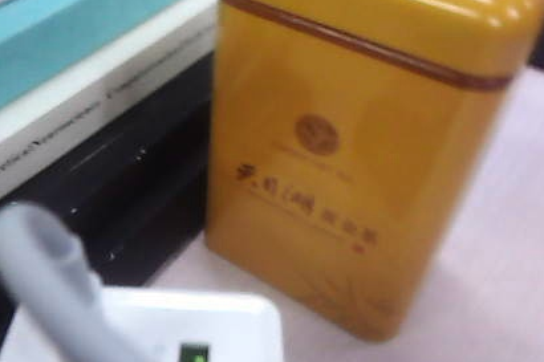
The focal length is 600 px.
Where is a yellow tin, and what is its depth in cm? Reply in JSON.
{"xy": [382, 16], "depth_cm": 14.2}
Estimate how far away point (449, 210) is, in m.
0.173
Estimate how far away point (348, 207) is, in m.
0.185
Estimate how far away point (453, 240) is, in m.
0.252
